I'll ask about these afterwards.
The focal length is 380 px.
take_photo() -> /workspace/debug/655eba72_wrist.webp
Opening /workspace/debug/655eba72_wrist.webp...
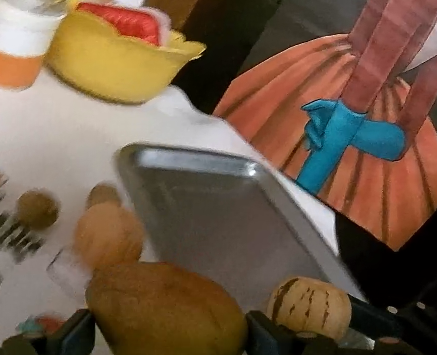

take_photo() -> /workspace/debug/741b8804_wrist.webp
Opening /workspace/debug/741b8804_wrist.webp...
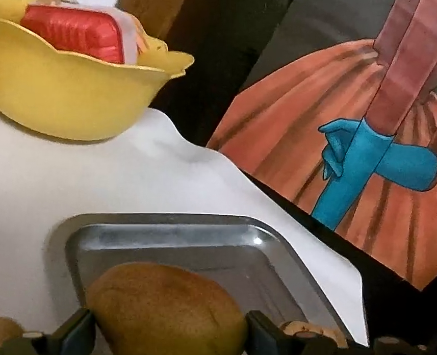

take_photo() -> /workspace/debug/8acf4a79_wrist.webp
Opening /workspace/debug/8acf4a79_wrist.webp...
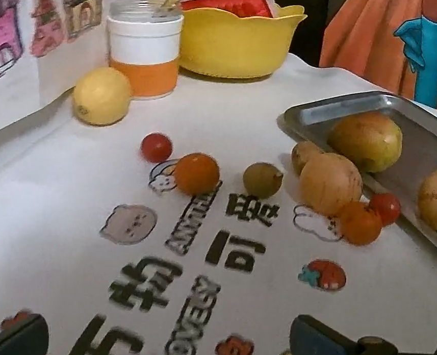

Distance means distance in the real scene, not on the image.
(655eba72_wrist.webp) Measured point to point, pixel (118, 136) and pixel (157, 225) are 14.7 centimeters apart.
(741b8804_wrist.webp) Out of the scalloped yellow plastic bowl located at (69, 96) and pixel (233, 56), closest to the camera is the scalloped yellow plastic bowl located at (69, 96).
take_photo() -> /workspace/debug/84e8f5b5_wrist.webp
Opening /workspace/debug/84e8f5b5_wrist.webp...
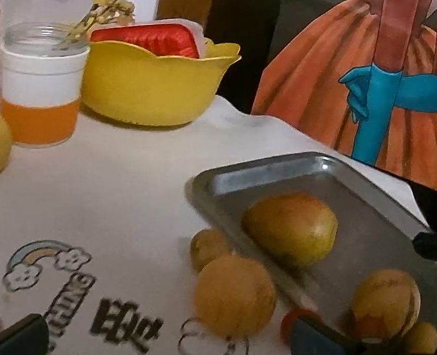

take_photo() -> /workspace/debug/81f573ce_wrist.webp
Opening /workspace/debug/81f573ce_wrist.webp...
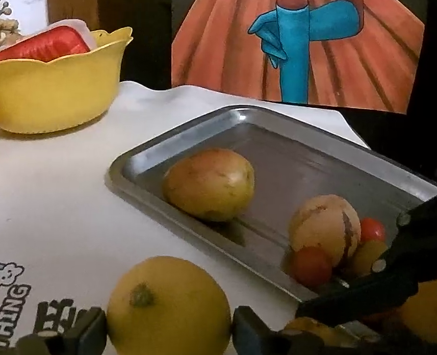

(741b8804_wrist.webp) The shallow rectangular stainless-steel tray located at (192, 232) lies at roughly 28.4 centimeters from the camera.
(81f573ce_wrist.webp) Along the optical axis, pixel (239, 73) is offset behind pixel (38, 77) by 46.3 centimeters.
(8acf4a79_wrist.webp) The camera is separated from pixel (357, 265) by 22.7 centimeters.
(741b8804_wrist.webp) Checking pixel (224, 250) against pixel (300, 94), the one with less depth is pixel (224, 250).
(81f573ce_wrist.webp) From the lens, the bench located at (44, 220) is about 26.2 centimeters away.
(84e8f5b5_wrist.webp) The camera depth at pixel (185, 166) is 36.4 centimeters.
